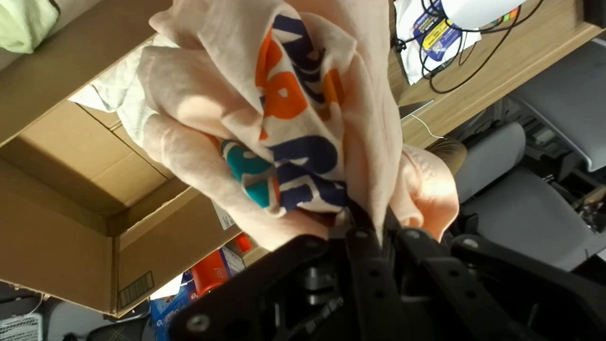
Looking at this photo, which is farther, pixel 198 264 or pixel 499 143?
pixel 499 143

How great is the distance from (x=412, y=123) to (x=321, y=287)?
3.347ft

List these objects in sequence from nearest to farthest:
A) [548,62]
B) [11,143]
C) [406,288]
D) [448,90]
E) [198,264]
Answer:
[406,288]
[11,143]
[198,264]
[448,90]
[548,62]

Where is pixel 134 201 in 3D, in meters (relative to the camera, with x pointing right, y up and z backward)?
(-0.392, -0.066, -0.803)

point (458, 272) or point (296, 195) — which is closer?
point (458, 272)

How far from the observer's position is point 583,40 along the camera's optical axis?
1165 mm

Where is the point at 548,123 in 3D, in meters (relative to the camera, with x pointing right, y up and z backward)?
(0.855, 0.172, -1.215)

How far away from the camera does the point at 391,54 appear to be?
87.0 cm

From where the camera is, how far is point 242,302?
9.2 cm

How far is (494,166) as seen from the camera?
199.7cm

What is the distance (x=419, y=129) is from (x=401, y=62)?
0.282m

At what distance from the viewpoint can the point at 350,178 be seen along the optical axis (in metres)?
0.139

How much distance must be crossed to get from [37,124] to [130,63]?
21.0 centimetres

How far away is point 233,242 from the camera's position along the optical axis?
1023 mm

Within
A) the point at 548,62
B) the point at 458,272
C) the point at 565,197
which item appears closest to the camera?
the point at 458,272

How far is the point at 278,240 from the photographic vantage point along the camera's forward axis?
0.511 feet

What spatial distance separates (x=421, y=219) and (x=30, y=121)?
16.54 inches

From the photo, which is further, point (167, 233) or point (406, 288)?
point (167, 233)

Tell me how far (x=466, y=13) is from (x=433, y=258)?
901mm

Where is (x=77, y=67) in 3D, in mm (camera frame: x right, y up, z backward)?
(-269, 124, -413)

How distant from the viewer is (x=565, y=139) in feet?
3.833

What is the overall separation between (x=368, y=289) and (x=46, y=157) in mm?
765

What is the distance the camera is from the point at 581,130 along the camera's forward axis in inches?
44.98
